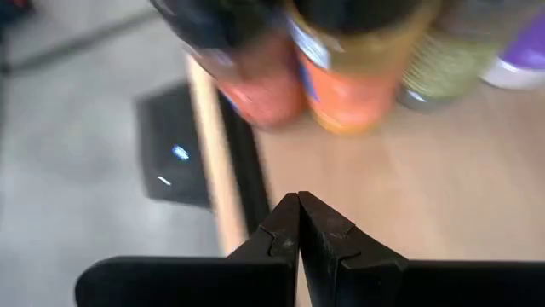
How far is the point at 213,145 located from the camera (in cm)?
21.3

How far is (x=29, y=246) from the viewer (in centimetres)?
119.8

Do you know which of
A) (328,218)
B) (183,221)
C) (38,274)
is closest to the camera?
(328,218)

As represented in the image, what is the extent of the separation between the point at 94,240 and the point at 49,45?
45.08 inches

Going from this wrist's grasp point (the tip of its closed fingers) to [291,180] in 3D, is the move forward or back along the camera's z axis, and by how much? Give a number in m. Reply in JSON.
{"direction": "forward", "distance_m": 0.050}

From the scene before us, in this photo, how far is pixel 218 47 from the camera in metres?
0.09

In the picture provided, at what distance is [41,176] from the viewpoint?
4.218ft

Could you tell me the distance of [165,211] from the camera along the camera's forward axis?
3.612 feet

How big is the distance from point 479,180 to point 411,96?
0.182 feet

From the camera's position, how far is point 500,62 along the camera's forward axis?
13.2 cm

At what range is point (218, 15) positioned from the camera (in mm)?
81

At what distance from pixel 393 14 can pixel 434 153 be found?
0.308 feet

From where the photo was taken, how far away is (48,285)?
112.8cm

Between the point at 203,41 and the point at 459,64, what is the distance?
100 mm

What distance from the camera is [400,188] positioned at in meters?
0.15

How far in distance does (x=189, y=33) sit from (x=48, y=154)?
162.0 centimetres

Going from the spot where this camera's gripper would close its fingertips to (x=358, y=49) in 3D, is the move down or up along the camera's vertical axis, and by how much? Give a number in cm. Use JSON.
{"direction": "up", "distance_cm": 5.4}

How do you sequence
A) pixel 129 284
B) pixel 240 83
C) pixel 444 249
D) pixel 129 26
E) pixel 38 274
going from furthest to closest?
pixel 129 26
pixel 38 274
pixel 444 249
pixel 240 83
pixel 129 284

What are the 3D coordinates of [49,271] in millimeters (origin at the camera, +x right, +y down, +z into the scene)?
(-941, 485, 1144)

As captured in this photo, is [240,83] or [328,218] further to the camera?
[240,83]

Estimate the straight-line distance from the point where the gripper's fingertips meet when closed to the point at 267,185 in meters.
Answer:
0.06

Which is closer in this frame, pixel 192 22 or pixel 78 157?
pixel 192 22

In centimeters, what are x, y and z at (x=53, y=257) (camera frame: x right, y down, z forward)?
(-93.7, 43.2, 115.7)

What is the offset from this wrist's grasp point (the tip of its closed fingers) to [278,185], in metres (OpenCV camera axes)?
(-0.007, -0.002, 0.051)

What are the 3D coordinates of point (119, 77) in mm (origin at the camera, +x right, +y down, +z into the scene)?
(-760, -387, 1345)

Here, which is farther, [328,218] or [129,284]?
[328,218]

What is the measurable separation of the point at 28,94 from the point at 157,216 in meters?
1.06
